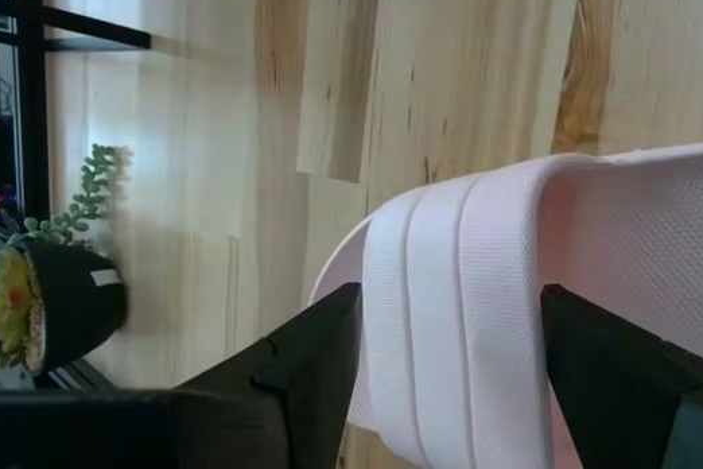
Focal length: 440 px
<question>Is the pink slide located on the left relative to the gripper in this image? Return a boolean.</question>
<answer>false</answer>
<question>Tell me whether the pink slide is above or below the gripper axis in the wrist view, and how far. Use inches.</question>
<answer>A correction of 0.4 inches up.</answer>
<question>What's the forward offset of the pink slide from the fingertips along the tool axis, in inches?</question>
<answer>About 1.0 inches.</answer>
